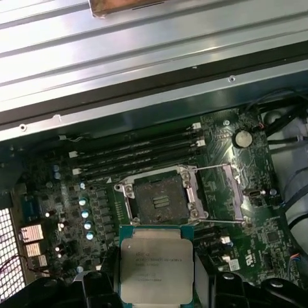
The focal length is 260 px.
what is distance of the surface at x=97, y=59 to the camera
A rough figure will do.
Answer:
34cm
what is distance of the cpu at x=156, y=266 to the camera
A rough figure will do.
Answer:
15cm
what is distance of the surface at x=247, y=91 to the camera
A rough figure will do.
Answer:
24cm
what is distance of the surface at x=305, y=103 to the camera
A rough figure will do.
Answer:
32cm
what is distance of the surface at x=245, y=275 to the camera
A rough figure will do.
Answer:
31cm
